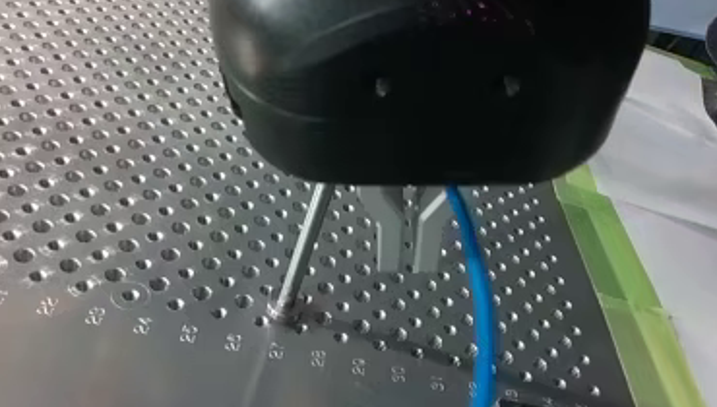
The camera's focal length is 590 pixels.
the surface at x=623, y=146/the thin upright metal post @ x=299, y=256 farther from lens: the surface at x=623, y=146
